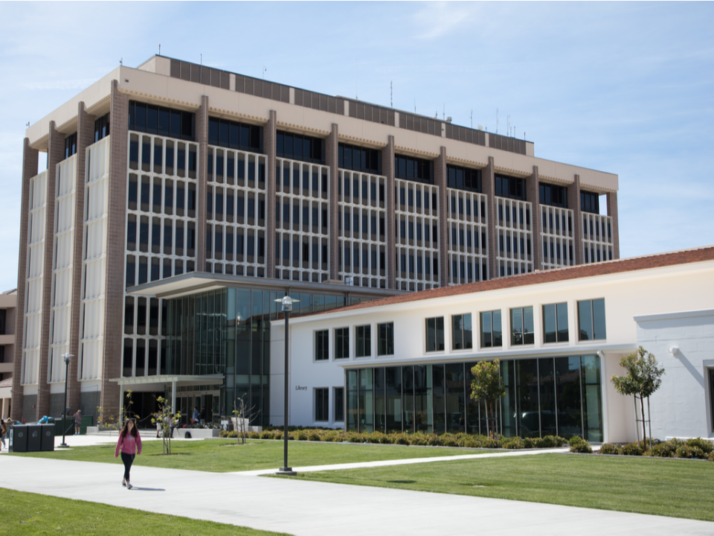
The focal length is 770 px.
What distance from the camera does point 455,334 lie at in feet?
128

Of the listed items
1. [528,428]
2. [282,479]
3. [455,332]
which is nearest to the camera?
[282,479]

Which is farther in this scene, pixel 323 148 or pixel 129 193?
pixel 323 148

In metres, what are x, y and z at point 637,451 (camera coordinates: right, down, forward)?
(8.87, 5.79, 24.50)

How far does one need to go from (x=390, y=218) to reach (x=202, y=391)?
29.0m

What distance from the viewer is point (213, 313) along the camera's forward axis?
49.9m

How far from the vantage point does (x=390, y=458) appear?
24539 millimetres

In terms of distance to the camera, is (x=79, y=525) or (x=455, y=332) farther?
(x=455, y=332)

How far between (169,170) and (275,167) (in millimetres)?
9487

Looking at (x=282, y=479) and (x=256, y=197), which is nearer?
(x=282, y=479)

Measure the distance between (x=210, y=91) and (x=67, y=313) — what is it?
2144 centimetres

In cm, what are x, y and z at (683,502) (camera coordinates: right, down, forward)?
(585, 420, 1388)

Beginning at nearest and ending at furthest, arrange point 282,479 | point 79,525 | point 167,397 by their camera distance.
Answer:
point 79,525
point 282,479
point 167,397

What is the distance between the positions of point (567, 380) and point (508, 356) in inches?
121

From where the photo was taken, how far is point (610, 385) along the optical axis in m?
30.1

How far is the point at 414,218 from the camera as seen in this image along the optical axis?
75.3 metres

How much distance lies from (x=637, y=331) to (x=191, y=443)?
20938mm

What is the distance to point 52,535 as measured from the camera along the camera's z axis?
10862 mm

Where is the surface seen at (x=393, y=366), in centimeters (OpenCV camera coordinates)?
(186, 497, 3898)

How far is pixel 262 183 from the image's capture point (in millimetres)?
66197

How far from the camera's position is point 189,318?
5302 centimetres

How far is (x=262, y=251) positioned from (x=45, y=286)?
18.5 m

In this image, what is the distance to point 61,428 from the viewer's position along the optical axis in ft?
177
